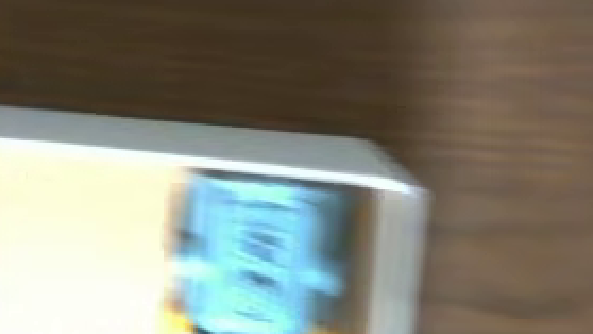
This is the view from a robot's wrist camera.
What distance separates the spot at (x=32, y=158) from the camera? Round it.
In camera coordinates, the spot at (x=32, y=158) has a depth of 28 cm.
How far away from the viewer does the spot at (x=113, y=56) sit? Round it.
In this image, the depth of the spot at (x=113, y=56) is roughly 27 cm.
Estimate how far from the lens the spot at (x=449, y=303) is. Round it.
The distance from the camera to the spot at (x=449, y=303) is 29 cm.
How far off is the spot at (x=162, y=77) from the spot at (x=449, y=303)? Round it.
The estimated distance from the spot at (x=162, y=77) to the spot at (x=449, y=303) is 15 cm.
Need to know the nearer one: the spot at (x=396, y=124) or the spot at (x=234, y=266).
Weighing the spot at (x=396, y=124) against the spot at (x=234, y=266) for camera distance, the nearer is the spot at (x=234, y=266).
